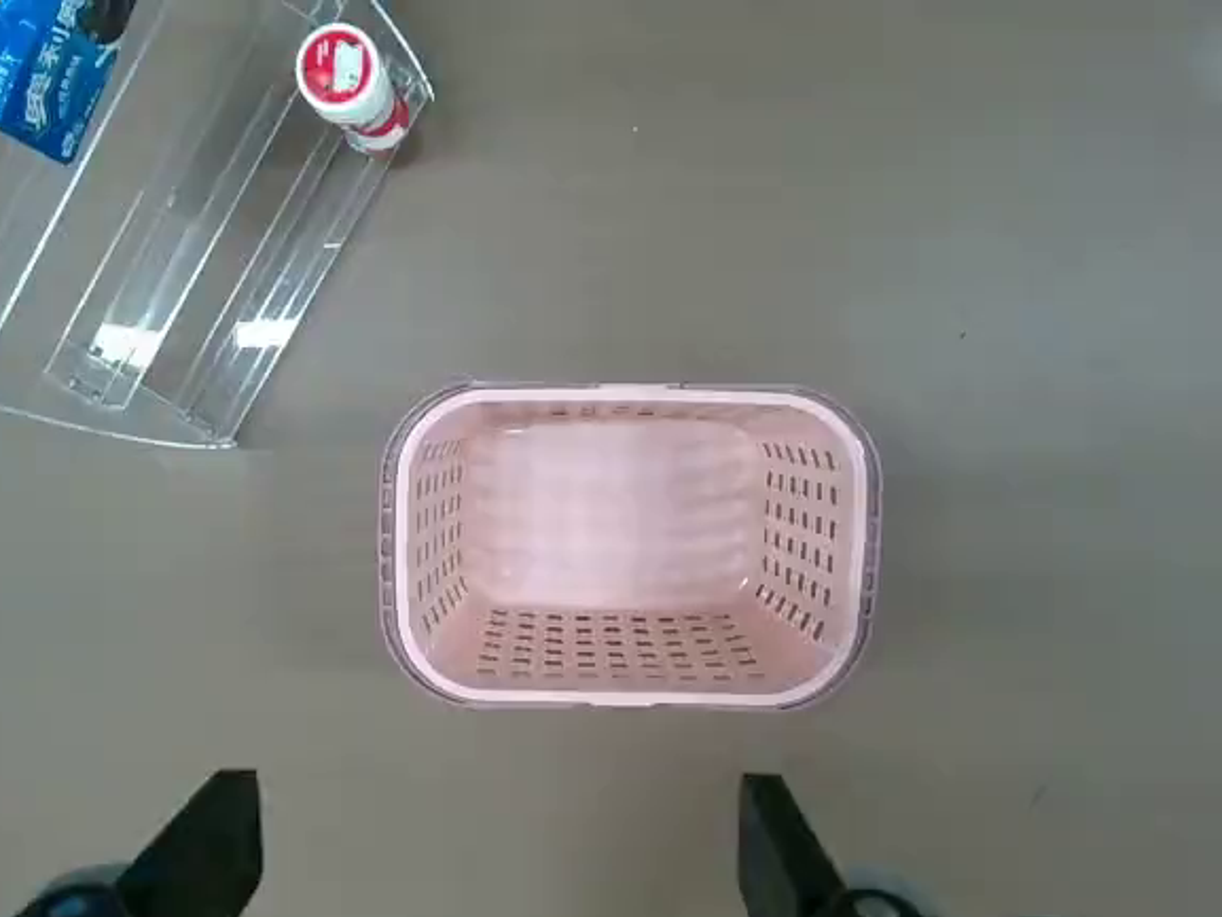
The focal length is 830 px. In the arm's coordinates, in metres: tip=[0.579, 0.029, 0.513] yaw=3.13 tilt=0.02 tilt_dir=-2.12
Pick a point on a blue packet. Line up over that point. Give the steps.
Blue packet: at (24, 64)
Where the gripper would land: (543, 511)
Offset right in the picture ≈ -0.238 m
Offset up in the picture ≈ 0.238 m
Picture right, in the arm's axes = (cos(yaw), sin(yaw)) = (cos(3.13), sin(3.13)) = (-1.000, 0.012)
Picture up, in the arm's axes = (-sin(yaw), cos(yaw)) = (-0.012, -1.000)
Move = offset right × picture right + offset up × picture up = -0.238 × (-1.000, 0.012) + 0.238 × (-0.012, -1.000) = (0.235, -0.241) m
New position = tip + move = (0.579, 0.029) + (0.235, -0.241) = (0.814, -0.212) m
Length of the move = √(0.235² + (-0.241)²) = 0.337 m
Lined up before the move (within 0.02 m)? 0.337 ≥ 0.02, so no
